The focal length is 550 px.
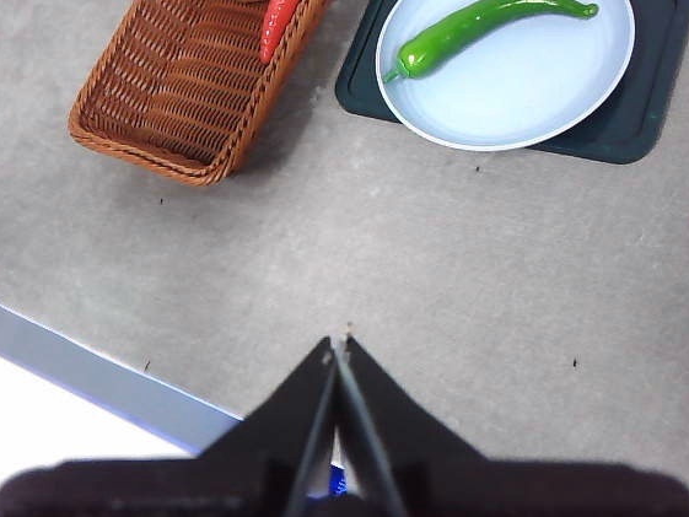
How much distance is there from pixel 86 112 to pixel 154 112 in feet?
0.21

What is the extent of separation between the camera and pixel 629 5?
412mm

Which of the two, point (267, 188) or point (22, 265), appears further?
point (22, 265)

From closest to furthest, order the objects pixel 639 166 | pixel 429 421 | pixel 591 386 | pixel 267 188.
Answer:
pixel 429 421 < pixel 591 386 < pixel 639 166 < pixel 267 188

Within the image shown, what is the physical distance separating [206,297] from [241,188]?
10.5cm

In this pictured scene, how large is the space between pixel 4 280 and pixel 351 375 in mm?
577

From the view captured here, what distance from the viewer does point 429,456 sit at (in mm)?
80

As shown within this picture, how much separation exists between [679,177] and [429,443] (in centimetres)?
39.7

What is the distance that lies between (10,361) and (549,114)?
1.755 feet

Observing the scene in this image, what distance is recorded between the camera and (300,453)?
0.08 m

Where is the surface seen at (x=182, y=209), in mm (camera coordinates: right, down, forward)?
(-155, -47, 525)

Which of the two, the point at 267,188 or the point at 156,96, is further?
the point at 156,96

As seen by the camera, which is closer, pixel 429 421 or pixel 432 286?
pixel 429 421

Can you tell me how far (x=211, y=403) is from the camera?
460 millimetres

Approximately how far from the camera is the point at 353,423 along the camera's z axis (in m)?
0.10

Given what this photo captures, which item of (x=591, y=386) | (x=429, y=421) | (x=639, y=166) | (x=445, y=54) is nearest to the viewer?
(x=429, y=421)

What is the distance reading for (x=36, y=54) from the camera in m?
0.65

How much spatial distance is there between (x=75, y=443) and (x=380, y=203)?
0.34 m

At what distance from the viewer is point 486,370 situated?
1.319 ft

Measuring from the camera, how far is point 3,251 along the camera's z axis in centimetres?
57.9

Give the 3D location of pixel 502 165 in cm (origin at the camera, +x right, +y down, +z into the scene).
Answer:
(12.6, -7.5, 44.1)

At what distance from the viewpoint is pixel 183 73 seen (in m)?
0.56

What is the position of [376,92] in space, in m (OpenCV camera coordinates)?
(0.029, -0.148, 0.492)
